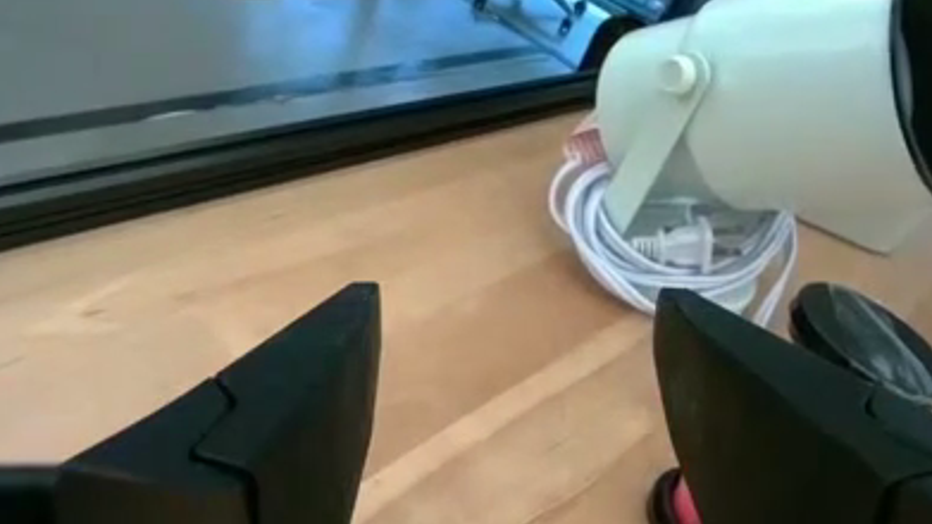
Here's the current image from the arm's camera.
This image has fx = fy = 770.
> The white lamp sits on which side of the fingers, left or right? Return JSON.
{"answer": "right"}
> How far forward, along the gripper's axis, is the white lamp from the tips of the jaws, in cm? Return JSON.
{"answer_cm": 19.2}
